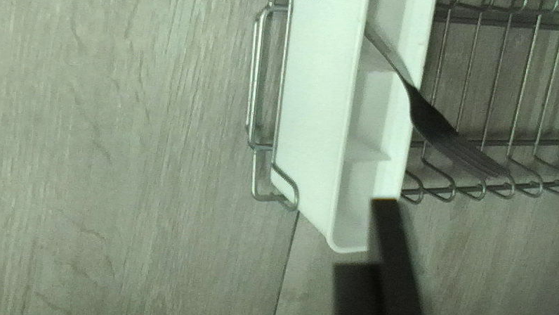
Is it the case that the spot at (83, 224) is closer to the camera than the spot at (336, 187)? no
the camera and the spot at (307, 188) more than 30 cm apart? yes
What depth does the camera see the spot at (67, 246) at? Tell me briefly. Roughly 47.7 cm.
Please compare the spot at (40, 94) and the spot at (475, 268) and say which is nearer to the camera. Tell me briefly. The spot at (40, 94).
Depth of the spot at (118, 313) from the viewer? Tell me briefly. The camera is 50.6 cm from the spot at (118, 313).
